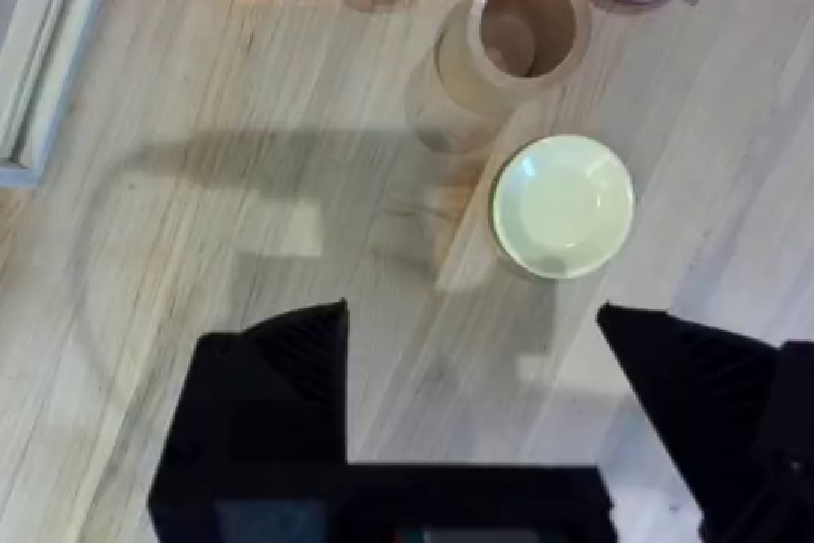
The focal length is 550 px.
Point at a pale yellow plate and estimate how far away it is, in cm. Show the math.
Position in the image: (566, 207)
Edges: (561, 134), (561, 279)
Size in pixels = 279 - 134 = 145 px
True size: about 8.0 cm
Distance = focal length * true size / size in pixels = 550 * 8.0 / 145 = 30.3 cm
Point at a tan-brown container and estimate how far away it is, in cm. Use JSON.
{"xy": [507, 55], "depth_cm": 30.0}
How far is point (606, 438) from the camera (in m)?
0.34
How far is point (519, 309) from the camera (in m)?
0.32
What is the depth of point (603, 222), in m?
0.31
